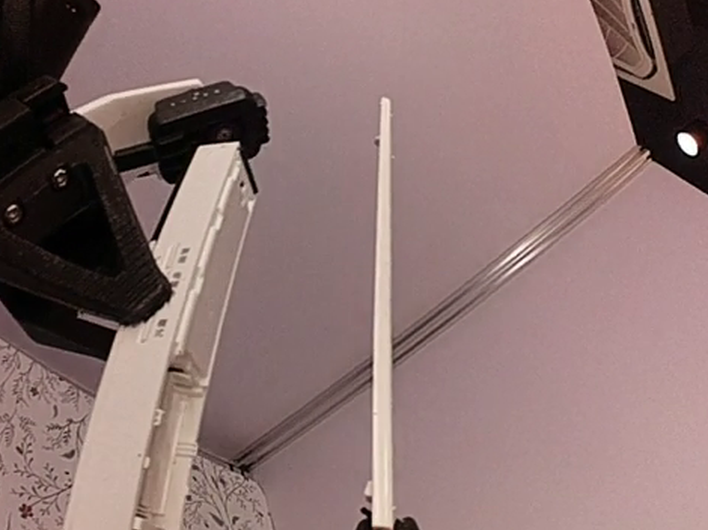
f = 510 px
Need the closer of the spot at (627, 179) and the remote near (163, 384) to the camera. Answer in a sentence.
In the depth comparison of the spot at (627, 179) and the remote near (163, 384), the closer one is the remote near (163, 384).
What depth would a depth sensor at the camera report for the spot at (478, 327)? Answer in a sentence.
Along the camera's viewing axis, the spot at (478, 327) is 32.8 in out.
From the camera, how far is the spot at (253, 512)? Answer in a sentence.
From the viewpoint of this photo, the spot at (253, 512) is 31.7 in away.
